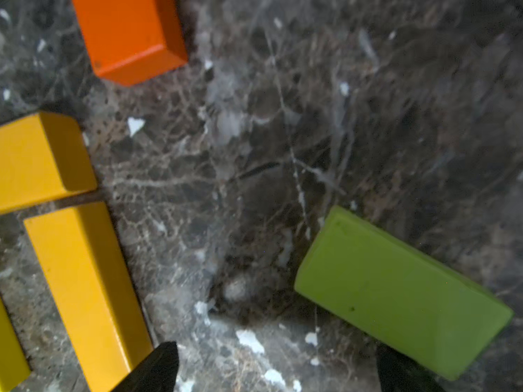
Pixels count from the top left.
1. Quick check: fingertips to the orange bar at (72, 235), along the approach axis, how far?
About 2.0 cm.
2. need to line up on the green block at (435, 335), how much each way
Correction is 5.2 cm to the right and 2.0 cm up.
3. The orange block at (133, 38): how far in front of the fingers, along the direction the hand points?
2.9 cm along the approach axis.
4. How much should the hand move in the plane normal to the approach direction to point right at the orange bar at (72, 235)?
In the tool frame, pointing the fingers straight at the orange bar at (72, 235) calls for a shift of 8.4 cm to the left and 3.8 cm up.
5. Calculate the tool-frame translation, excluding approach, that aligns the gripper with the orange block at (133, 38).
To center the orange block at (133, 38) on the tool axis, the gripper moves 4.7 cm to the left and 10.2 cm up.
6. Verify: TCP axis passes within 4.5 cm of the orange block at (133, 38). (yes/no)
No.
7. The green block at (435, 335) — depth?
It's about 7.8 cm away.
